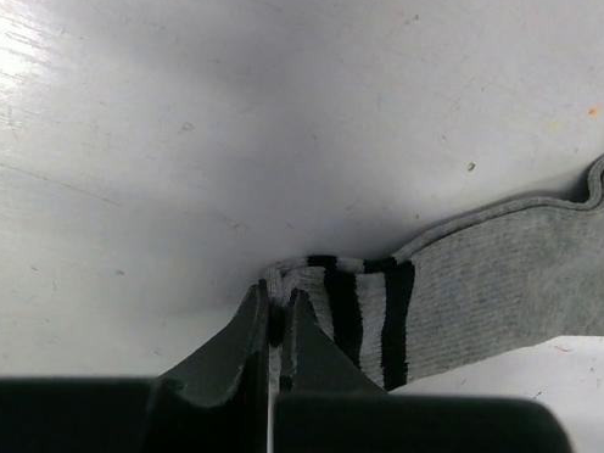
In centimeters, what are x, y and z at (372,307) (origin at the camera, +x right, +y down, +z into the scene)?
(2.5, 2.8, 16.7)

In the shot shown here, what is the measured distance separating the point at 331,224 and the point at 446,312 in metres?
0.060

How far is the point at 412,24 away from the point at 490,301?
106mm

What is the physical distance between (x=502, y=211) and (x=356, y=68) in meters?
0.077

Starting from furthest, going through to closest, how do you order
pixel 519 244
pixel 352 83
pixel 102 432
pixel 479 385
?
1. pixel 479 385
2. pixel 519 244
3. pixel 352 83
4. pixel 102 432

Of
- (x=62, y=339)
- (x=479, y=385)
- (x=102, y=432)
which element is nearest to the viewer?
(x=102, y=432)

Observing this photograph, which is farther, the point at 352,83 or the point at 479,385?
the point at 479,385

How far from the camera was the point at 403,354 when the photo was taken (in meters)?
0.179

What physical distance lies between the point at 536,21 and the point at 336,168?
6.6cm

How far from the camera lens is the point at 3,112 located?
0.105 m

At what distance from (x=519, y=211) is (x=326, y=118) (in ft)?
0.262

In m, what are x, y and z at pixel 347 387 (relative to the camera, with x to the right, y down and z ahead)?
(0.008, 0.026, 0.077)

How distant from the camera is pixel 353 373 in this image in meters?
0.083

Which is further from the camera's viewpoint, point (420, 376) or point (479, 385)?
point (479, 385)

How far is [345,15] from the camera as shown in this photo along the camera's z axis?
0.114 metres

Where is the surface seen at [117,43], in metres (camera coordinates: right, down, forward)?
(-0.040, -0.040, 0.104)

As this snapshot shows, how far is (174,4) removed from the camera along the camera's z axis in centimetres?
10.3

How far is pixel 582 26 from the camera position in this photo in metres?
0.133

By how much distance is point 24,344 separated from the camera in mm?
142

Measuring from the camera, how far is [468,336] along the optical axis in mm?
181

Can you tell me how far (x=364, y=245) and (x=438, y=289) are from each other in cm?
3.5

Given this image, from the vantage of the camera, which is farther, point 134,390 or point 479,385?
point 479,385

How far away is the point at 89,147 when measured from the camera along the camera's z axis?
4.52 inches
